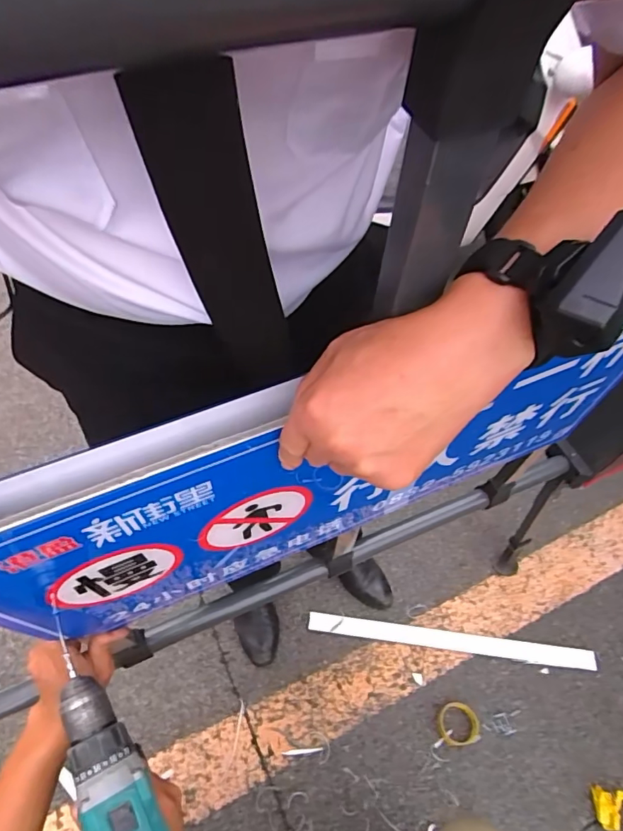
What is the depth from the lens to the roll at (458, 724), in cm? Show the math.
Edges: (458, 701), (458, 748)
Physical span parallel to the image plane: about 10.3 cm
Apparent span = 748 - 701 = 47 px
Focal length: about 490 px
Depth = focal length * physical span / apparent span = 490 * 10.3 / 47 = 107.4 cm
